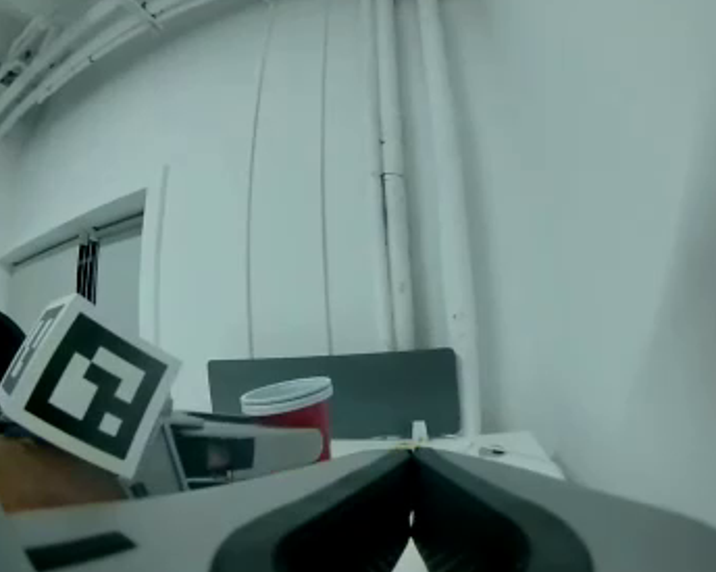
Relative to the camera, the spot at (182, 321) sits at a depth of 47.0 inches.
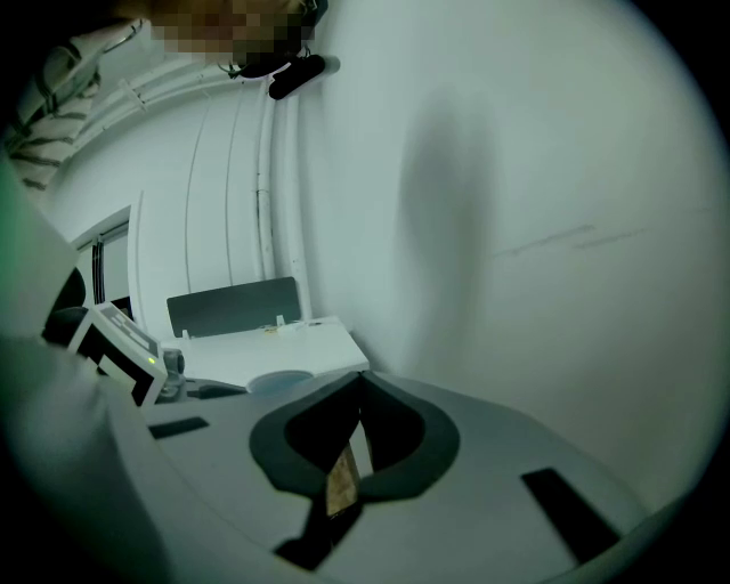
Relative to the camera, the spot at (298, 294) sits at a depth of 35.7 inches.
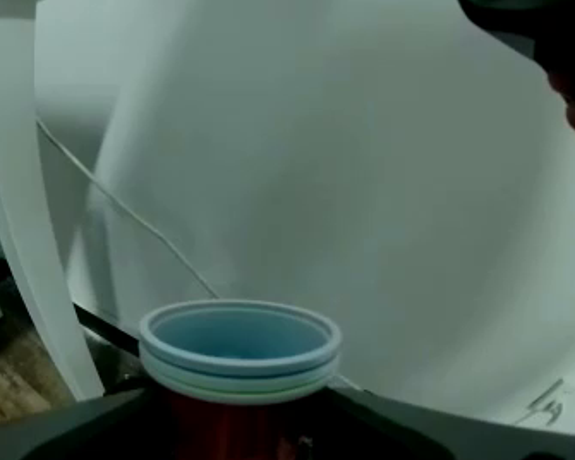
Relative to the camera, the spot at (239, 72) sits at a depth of 10.9 inches.
